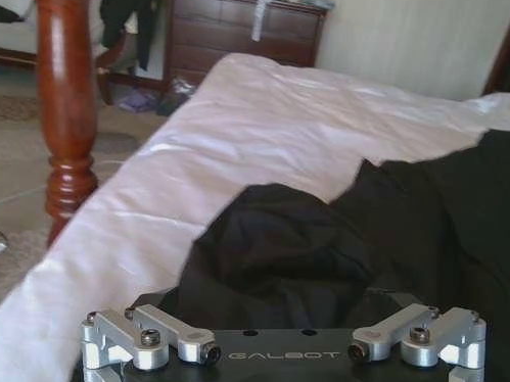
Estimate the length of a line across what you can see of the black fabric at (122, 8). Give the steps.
True size ≈ 38.9 cm
Edge pixels: (102, 1), (155, 19)
Size in pixels = √((155 - 102)² + (19 - 1)²) = 56 px
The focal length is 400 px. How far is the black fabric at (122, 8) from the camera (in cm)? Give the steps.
Depth = focal length × true size / size in pixels = 400 × 38.9 / 56 = 277.9 cm
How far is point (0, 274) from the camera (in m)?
1.20
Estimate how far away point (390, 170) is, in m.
0.47
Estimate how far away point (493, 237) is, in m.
0.39
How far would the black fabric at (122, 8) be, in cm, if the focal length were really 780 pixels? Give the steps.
Depth = focal length × true size / size in pixels = 780 × 38.9 / 56 = 541.8 cm
